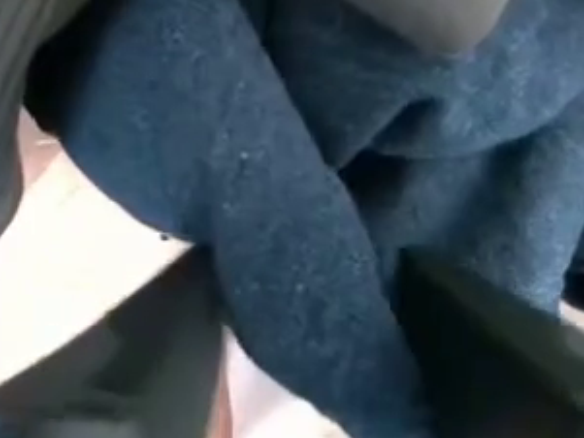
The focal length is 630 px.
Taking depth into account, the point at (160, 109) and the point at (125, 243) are 3.8 inches apart.
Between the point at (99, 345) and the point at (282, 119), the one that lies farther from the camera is the point at (282, 119).
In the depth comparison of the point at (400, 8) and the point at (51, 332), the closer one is the point at (400, 8).
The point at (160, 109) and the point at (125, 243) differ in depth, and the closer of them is the point at (160, 109).
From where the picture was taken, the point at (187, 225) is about 3.6 inches away.
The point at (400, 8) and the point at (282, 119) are 0.8 inches apart.
